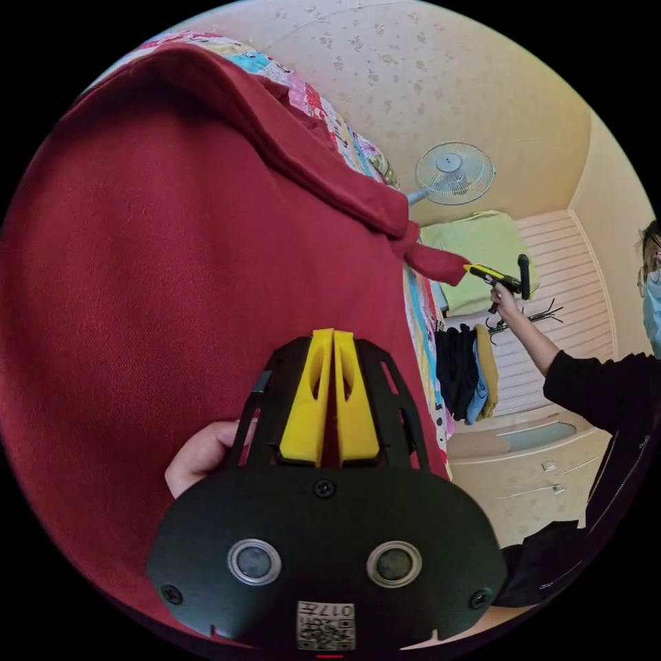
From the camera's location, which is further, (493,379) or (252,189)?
(493,379)

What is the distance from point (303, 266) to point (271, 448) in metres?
0.14

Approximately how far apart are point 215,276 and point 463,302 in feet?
6.68

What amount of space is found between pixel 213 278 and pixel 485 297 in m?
2.11

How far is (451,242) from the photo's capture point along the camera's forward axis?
1.63m

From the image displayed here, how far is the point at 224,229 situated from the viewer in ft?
0.33

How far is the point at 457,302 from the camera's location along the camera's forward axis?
1.63 metres

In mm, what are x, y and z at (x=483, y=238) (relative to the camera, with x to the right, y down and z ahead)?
(1532, -1010, 1473)

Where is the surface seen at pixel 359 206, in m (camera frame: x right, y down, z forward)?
(0.037, -0.179, 0.229)

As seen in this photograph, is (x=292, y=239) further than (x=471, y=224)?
No

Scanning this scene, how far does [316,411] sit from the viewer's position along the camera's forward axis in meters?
0.08

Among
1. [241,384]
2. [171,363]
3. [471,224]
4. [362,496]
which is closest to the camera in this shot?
[362,496]

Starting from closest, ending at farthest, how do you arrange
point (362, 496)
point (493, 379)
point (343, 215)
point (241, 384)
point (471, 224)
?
point (362, 496), point (241, 384), point (343, 215), point (493, 379), point (471, 224)

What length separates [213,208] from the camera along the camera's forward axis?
0.09 metres

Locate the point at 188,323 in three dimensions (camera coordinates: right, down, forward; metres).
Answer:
(-0.071, -0.007, 0.080)

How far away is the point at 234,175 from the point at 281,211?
5.0cm

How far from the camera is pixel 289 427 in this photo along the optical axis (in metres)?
0.07

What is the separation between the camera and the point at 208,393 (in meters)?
0.08

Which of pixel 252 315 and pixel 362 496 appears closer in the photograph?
pixel 362 496

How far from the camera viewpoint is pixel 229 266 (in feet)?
0.34

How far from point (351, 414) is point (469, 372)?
2.106ft

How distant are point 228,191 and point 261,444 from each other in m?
0.16

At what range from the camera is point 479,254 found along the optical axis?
150.0 cm
